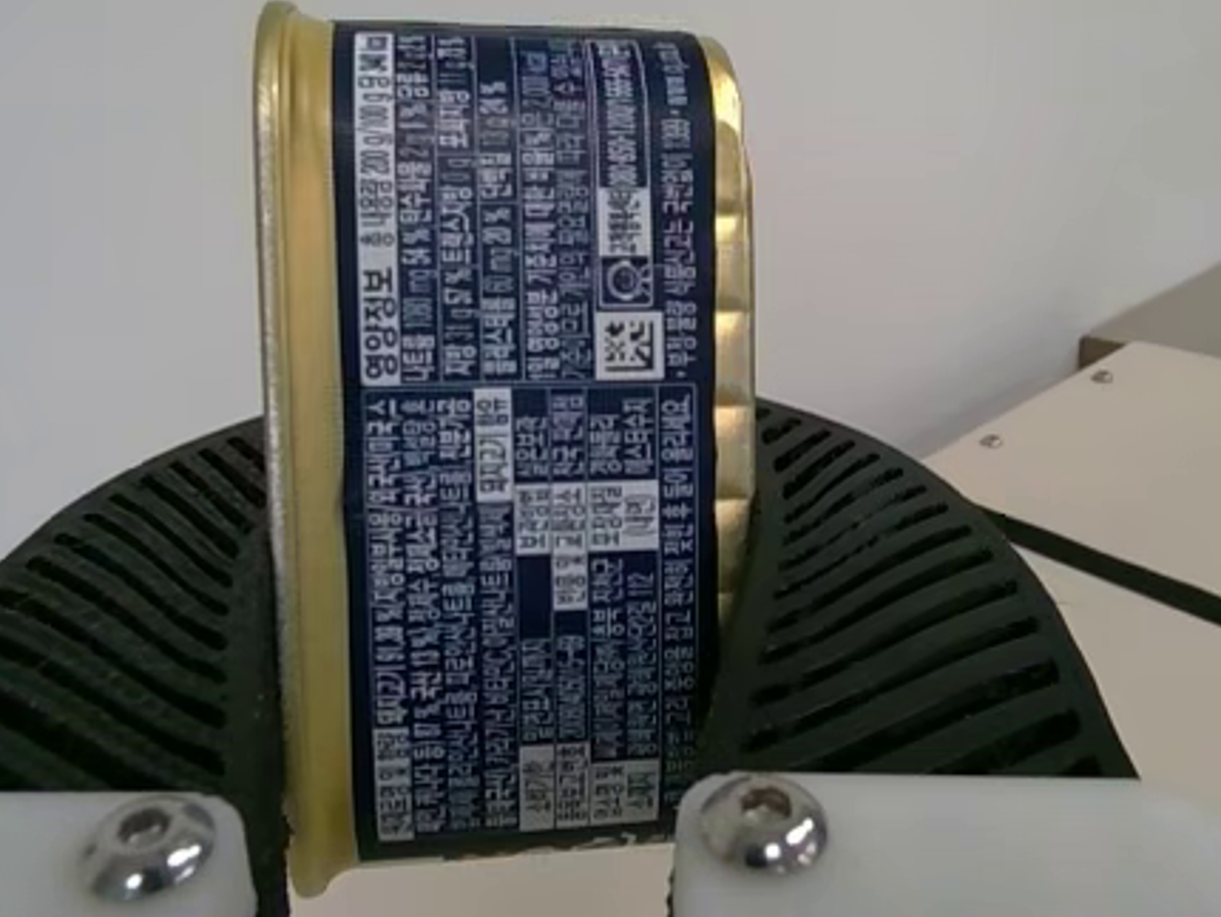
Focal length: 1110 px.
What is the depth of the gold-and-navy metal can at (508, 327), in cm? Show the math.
True size ≈ 7.8 cm
Endpoints: (496, 28), (531, 848)
Size in the image = √((531 - 496)² + (848 - 28)²) = 821 px
Distance = focal length · true size / size in the image = 1110 · 7.8 / 821 = 10.5 cm
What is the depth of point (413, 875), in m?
0.46
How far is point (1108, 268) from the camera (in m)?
0.90
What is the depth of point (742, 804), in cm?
6.7
